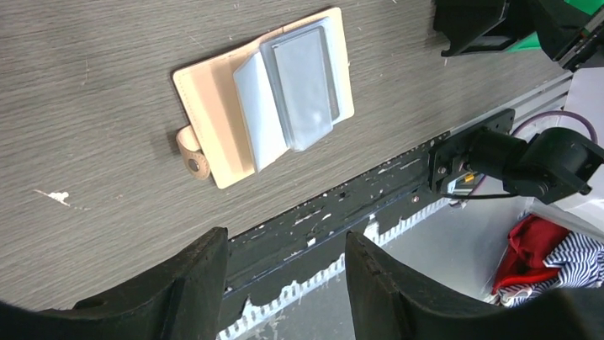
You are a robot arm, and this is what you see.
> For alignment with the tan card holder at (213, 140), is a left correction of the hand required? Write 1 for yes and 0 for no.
1
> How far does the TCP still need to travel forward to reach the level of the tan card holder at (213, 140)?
0.133m.
